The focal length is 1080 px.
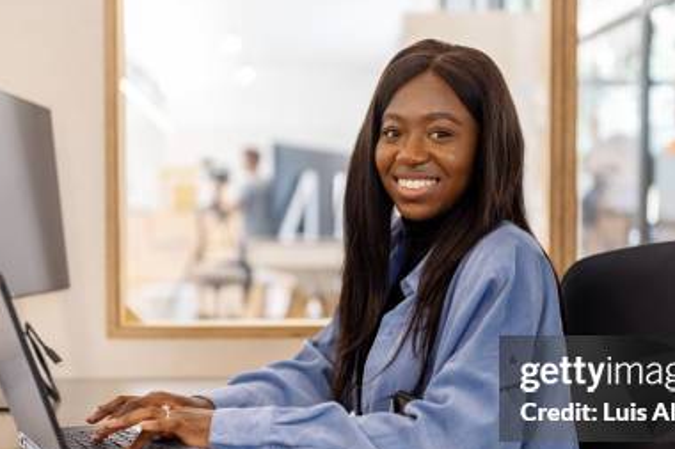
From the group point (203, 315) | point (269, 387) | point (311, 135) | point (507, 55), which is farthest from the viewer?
point (311, 135)

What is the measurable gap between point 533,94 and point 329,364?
278 centimetres

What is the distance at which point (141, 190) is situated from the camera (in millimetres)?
9598

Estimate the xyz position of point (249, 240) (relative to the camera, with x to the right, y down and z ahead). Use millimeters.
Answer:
(-743, 137, 9242)

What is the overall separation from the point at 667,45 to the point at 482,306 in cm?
566

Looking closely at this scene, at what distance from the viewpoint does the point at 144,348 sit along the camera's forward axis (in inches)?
92.4

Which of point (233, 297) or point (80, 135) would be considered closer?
point (80, 135)

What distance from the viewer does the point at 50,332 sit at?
92.0 inches

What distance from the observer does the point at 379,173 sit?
5.27 ft

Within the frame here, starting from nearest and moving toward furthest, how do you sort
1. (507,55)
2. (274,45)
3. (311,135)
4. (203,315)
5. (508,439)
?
(508,439), (507,55), (203,315), (274,45), (311,135)

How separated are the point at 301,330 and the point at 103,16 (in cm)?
79

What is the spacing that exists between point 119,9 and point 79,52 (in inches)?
4.9

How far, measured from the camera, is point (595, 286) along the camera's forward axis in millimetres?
1571

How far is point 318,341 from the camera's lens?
177 centimetres

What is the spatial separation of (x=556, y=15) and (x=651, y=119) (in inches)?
158

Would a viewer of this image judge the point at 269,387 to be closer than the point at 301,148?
Yes

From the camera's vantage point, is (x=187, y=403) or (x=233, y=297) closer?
(x=187, y=403)

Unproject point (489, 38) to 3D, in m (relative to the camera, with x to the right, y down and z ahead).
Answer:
(0.57, -0.69, 4.04)

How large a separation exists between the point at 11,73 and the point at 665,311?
150cm

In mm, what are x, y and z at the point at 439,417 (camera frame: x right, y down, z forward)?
(118, 224, 1243)

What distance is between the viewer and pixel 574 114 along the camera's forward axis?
2.37 metres

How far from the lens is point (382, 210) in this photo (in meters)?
1.65

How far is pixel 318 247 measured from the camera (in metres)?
7.74
